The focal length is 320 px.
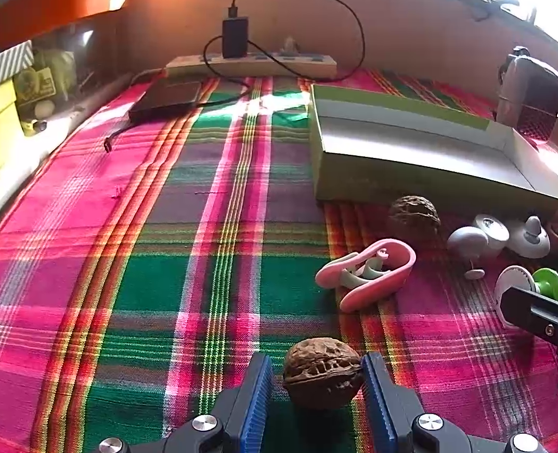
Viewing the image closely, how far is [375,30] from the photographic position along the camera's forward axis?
49.5 centimetres

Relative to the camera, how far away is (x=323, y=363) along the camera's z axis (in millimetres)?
102

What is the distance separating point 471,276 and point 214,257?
0.473 feet

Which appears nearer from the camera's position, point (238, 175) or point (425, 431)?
point (425, 431)

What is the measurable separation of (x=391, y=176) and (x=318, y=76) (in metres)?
0.322

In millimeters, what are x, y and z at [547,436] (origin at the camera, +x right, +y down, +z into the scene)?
(128, 95, 86)

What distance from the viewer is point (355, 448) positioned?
0.316 feet

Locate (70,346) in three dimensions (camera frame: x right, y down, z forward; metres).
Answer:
(-0.104, 0.052, 0.124)

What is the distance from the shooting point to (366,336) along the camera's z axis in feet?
0.441

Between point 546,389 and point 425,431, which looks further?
point 546,389

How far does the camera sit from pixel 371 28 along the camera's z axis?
0.493 m

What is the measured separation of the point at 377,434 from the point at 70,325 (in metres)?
0.148

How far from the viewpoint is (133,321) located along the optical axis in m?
0.137

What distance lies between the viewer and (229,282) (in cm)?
15.6

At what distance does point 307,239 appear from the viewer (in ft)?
0.591

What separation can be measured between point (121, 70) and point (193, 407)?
62.9 cm

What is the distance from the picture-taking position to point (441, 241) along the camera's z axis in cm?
18.4

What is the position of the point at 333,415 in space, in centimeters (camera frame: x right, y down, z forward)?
(2.0, 7.3, 10.7)

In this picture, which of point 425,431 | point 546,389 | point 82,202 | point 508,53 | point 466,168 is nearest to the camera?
point 425,431

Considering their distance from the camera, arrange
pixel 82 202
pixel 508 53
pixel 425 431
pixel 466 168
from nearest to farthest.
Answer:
pixel 425 431 → pixel 82 202 → pixel 466 168 → pixel 508 53

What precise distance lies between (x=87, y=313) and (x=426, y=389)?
16.7cm

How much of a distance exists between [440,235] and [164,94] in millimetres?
331

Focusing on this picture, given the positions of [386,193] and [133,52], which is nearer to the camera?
[386,193]
